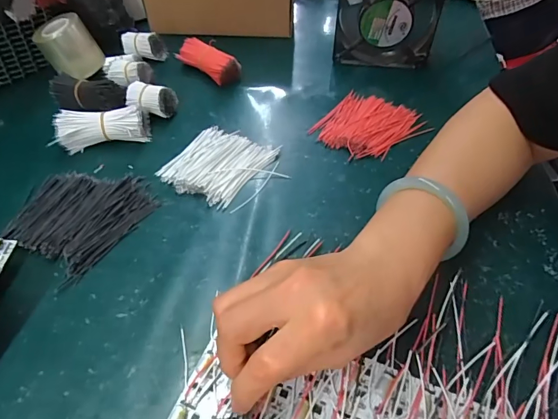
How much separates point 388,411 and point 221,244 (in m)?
0.17

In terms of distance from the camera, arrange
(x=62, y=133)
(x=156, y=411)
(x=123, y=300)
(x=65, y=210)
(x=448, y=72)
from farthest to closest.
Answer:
(x=448, y=72) > (x=62, y=133) > (x=65, y=210) > (x=123, y=300) > (x=156, y=411)

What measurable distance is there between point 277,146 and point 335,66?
0.18 metres

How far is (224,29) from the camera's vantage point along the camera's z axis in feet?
1.87

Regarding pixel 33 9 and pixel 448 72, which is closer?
pixel 33 9

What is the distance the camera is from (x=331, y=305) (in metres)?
0.23

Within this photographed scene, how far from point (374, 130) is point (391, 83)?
0.413ft

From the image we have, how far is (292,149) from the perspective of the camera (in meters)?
0.43

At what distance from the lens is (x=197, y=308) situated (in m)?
0.31

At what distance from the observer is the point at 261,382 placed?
0.757ft

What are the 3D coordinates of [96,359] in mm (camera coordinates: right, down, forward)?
(-127, 102, 284)

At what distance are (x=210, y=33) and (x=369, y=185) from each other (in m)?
0.35

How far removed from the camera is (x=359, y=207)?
0.38 m

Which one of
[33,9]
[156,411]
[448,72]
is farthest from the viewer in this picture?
[448,72]

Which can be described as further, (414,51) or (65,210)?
(414,51)

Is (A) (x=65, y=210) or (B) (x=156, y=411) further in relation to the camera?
(A) (x=65, y=210)

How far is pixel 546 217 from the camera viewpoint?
37.7 centimetres

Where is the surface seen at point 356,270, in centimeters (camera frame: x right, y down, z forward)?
(4.7, 3.6, 25.6)

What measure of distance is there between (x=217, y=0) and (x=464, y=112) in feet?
1.15

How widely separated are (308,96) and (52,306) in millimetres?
345

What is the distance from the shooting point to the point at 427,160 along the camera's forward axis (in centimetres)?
34.5

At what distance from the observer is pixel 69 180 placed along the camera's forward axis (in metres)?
0.38

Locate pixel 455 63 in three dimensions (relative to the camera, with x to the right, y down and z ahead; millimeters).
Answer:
(231, -195, 536)
